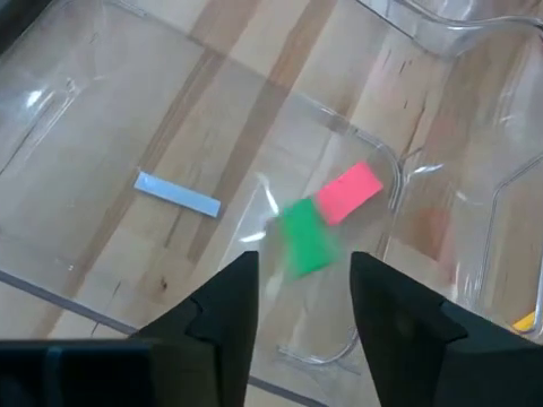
The image puts the spot at pixel (259, 367) at a depth of 180 millimeters.
Between the spot at pixel (259, 367) and the spot at pixel (207, 200), the distance is 89 millimeters.
The z-distance from the camera to the spot at pixel (247, 353) is 84 millimeters.
Compared with the spot at pixel (317, 382), the spot at pixel (253, 65) is farther from the lens by 37 millimeters.
The distance between the lens and the spot at pixel (207, 200) is 194 millimeters.
The straight-line distance between the spot at pixel (317, 382) and the spot at pixel (247, 353) is 121 millimeters.
The spot at pixel (420, 339) appears at a camera distance of 66 millimeters.
The vector from the spot at pixel (420, 339) to the spot at pixel (253, 65) has a length of 195 millimeters.
